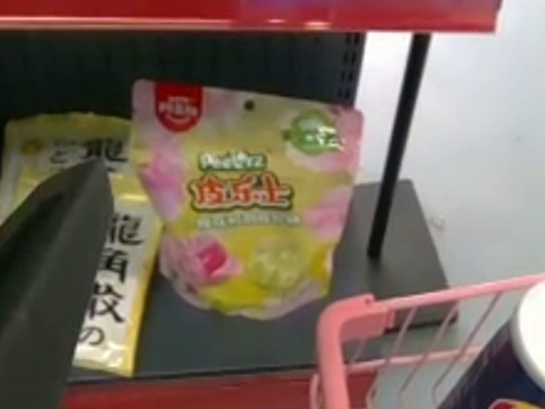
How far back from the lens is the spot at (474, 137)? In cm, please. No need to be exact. 167 centimetres
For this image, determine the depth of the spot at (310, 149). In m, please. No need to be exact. 0.59 metres
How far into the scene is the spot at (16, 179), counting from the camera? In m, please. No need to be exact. 0.75 metres
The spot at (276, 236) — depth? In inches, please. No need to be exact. 25 inches
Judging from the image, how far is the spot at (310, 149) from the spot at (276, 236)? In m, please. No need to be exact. 0.08 metres
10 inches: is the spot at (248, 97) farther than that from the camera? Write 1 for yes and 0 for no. 1
